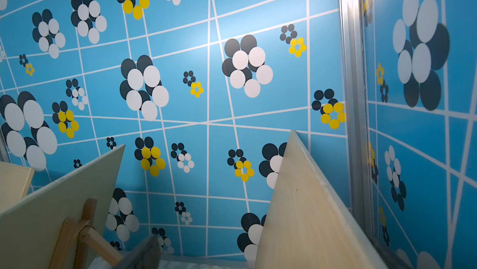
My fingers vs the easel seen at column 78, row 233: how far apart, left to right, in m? 0.31 metres left
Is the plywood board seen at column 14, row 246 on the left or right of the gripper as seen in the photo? left
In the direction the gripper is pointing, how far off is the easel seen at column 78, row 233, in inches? approximately 7 inches
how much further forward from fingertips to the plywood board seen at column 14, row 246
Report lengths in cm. approximately 10 centimetres
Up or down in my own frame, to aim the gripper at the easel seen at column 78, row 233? down
